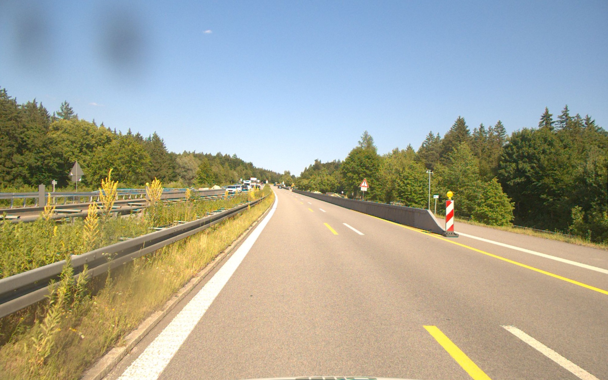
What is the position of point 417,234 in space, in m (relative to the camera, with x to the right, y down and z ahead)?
(3.76, 1.58, 17.77)

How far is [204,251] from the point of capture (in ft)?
33.2

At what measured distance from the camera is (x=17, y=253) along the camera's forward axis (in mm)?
5081

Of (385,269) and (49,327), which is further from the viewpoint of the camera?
(385,269)

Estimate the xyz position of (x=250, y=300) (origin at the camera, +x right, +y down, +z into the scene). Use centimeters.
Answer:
(-81, 150, 705)

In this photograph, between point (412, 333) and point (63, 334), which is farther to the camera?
point (412, 333)

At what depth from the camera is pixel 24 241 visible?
17.7 ft

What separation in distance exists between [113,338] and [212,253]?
5483 mm

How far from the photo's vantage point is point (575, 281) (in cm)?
904

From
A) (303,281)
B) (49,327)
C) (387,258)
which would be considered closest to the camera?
(49,327)

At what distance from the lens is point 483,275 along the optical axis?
364 inches

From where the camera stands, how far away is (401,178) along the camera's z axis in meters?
52.6

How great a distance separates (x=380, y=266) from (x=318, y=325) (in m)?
4.67

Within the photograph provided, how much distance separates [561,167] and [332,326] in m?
59.4

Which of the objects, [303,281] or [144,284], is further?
[303,281]

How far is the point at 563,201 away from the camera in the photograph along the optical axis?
176 feet

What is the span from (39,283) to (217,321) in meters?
2.07

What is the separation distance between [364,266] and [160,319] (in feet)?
17.4

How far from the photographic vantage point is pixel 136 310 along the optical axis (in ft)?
18.4

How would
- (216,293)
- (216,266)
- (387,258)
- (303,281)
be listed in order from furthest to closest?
(387,258) → (216,266) → (303,281) → (216,293)

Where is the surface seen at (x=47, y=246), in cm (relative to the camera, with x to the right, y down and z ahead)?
(-263, 57, 514)

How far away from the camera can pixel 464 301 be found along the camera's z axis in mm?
7142

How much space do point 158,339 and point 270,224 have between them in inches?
667
